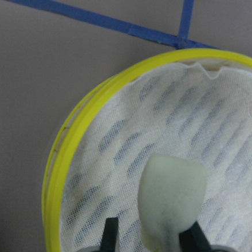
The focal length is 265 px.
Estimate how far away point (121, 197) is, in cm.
20.1
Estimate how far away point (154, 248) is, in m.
0.15
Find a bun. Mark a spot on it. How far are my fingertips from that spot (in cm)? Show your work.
Where the fingertips would meet: at (150, 233), depth ≈ 16.0 cm
Bun: at (172, 195), depth ≈ 15.4 cm
Forward = object depth - fingertip depth = 15.4 - 16.0 = -0.6 cm
Right of the fingertips ≈ 1.2 cm
Down from the fingertips ≈ -2.5 cm
Distance = √(forward² + right² + down²) = √((-0.6)² + 1.2² + (-2.5)²) = 2.8 cm
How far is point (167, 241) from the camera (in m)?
0.15
